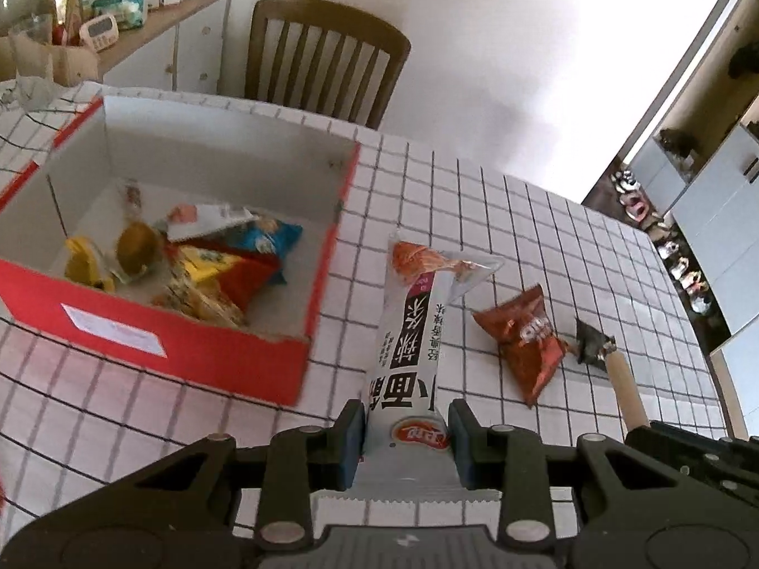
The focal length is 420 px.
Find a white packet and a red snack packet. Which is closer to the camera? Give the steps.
White packet: pixel (417, 452), depth ≈ 12.0 cm
Red snack packet: pixel (520, 326), depth ≈ 35.7 cm
Depths: 12.0 < 35.7
Answer: white packet
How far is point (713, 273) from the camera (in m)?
1.859
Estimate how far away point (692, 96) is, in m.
2.132
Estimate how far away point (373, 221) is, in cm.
44.0
